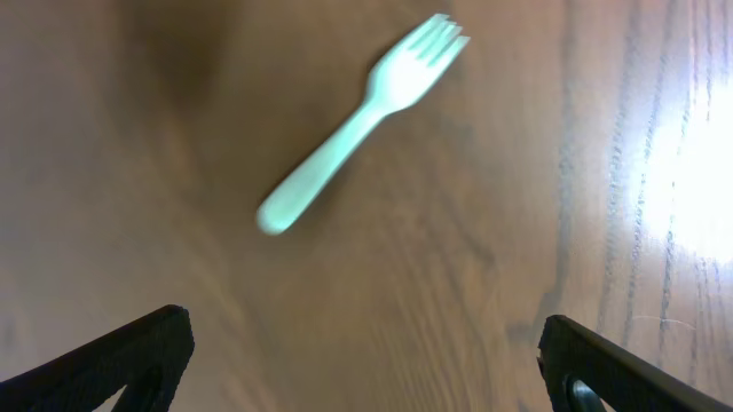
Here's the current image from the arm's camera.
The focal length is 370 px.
Input: If you crop this photo a little at a time from the top edge, which of the white utensil handle at (286, 204) or the white fork at (408, 70) gets cut off first?
Output: the white fork
Input: Which way should the gripper move sideways to bump into the white utensil handle at (286, 204), left or right, from the camera's view?
Output: left
Input: Which side of the white fork at (408, 70), left or right in the image, would need padding to protect it from a sideways knock against the white utensil handle at (286, 204)?
Output: left
